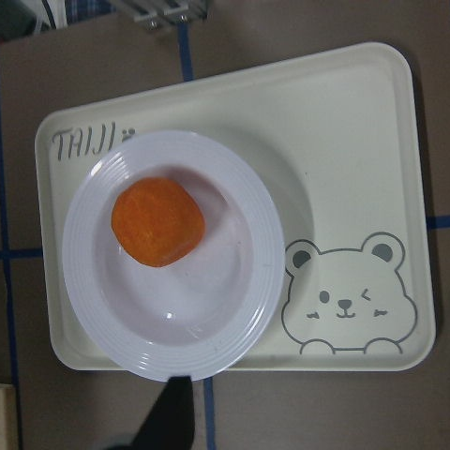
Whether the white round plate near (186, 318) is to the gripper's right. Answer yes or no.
no
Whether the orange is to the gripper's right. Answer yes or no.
no
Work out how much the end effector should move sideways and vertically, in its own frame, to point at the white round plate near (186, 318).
left by 11.1 centimetres / down by 5.8 centimetres
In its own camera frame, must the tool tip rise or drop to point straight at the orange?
up
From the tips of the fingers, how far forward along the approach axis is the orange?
19.8 centimetres
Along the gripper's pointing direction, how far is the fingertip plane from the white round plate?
24.7 centimetres
